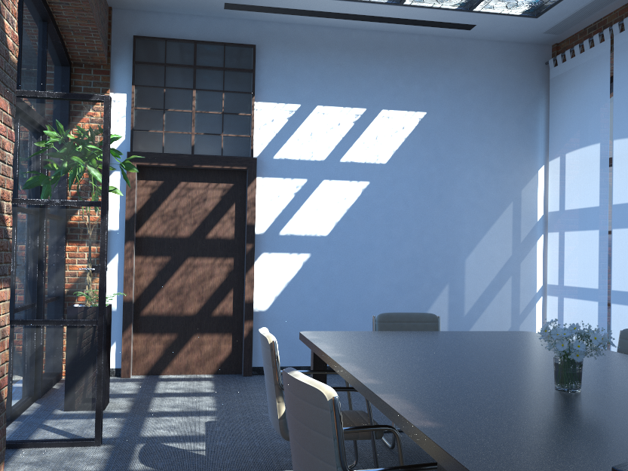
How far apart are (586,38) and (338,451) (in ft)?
22.1

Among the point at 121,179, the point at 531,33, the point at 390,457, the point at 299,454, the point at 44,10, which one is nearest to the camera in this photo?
the point at 299,454

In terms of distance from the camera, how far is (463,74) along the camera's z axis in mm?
7991

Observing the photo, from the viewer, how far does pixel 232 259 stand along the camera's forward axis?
7.54 m

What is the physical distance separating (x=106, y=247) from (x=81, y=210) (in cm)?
31

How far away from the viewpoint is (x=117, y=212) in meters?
7.29

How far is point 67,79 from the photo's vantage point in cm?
712

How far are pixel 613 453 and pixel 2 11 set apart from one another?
11.0 feet

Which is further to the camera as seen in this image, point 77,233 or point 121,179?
point 121,179

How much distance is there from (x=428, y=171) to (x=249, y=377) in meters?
3.16

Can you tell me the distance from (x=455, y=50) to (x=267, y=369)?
554 cm

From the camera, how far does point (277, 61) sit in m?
7.63

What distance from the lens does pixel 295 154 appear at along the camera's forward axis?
763cm

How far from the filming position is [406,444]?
4.84 meters

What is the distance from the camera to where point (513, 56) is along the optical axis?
8108 mm

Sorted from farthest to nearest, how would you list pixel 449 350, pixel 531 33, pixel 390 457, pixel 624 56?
pixel 531 33, pixel 624 56, pixel 390 457, pixel 449 350

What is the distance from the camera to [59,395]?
467 cm

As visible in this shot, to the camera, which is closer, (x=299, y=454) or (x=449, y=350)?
(x=299, y=454)

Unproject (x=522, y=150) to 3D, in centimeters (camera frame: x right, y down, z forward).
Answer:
(253, -104, 810)

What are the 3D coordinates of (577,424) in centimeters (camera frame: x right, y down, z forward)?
(89, 64, 225)

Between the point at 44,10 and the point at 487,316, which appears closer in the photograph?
the point at 44,10

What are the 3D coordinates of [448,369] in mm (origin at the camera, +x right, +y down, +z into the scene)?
(667, 667, 3306)

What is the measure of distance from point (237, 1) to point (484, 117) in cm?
319
